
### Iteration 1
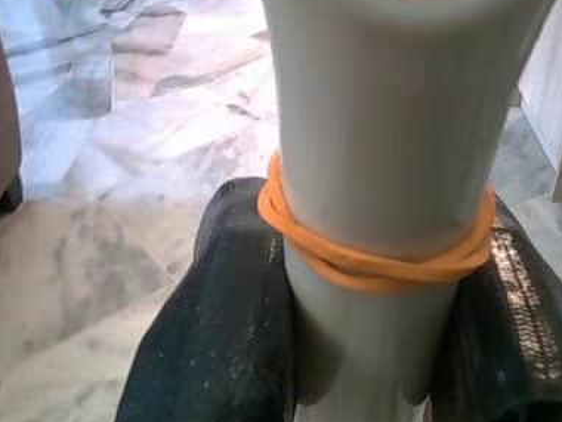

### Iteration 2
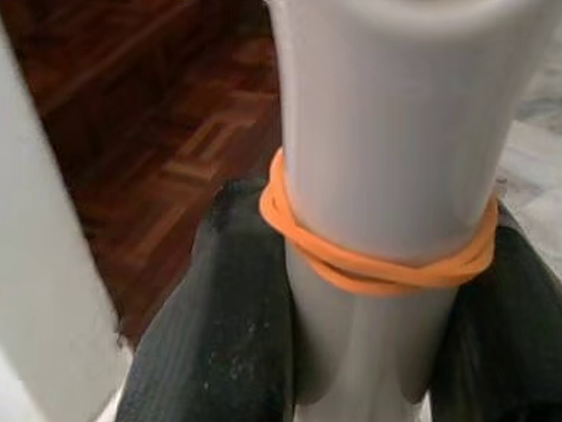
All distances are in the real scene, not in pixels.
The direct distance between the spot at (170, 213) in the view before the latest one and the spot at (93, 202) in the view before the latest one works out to 0.190 meters.
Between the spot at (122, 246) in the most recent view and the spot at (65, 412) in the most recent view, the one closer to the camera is the spot at (65, 412) in the most recent view.
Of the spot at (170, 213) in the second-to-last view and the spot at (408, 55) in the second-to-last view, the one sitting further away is the spot at (170, 213) in the second-to-last view.
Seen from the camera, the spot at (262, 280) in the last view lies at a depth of 0.068 meters.
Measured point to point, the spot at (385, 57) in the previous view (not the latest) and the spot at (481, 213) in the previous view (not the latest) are 0.022 meters apart.
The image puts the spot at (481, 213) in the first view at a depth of 0.064 meters.
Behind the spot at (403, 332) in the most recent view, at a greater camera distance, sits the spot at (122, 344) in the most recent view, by 0.768 meters.
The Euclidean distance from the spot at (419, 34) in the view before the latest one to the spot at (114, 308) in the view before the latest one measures 1.122 meters.
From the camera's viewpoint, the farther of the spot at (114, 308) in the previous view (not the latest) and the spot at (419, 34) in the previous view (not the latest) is the spot at (114, 308) in the previous view (not the latest).
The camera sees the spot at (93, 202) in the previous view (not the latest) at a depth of 1.375 meters.
